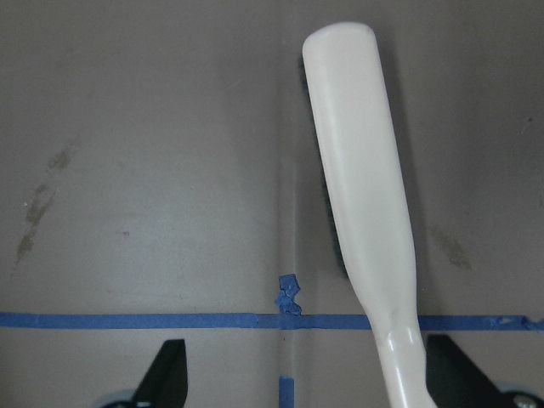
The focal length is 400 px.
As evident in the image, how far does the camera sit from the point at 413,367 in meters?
0.224

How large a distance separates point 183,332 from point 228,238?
73mm

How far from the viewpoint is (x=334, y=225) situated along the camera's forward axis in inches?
10.55

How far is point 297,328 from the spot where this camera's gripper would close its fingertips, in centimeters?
11.5

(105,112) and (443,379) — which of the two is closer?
(443,379)

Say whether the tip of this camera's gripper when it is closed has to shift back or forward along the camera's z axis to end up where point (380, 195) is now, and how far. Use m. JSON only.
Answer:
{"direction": "forward", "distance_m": 0.068}

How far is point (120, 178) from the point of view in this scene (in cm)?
27.3

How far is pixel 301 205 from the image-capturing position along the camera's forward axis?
0.268 meters

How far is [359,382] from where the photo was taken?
0.272 metres

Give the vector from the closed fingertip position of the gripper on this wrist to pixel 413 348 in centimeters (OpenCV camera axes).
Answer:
(6.8, 2.5, 6.6)

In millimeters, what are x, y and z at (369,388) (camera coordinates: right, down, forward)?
(66, 127, 272)

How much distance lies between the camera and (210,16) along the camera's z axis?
0.875ft

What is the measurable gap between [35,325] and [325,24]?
0.954 feet

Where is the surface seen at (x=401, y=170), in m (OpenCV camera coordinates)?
(0.086, -0.023, 0.265)

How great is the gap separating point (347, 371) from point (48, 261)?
0.730ft

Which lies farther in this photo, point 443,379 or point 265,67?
point 265,67

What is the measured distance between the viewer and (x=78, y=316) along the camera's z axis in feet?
0.912

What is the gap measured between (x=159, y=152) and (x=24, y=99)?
0.102 metres

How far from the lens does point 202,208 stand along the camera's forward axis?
0.892 feet

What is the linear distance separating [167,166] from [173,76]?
2.42 inches

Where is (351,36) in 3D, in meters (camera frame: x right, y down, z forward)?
(0.046, -0.098, 0.232)

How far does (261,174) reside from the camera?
0.883ft

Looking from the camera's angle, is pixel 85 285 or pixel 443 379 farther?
pixel 85 285

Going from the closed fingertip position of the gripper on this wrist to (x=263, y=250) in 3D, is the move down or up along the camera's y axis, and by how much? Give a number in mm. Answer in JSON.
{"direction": "up", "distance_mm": 26}

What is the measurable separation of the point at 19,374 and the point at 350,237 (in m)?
0.254
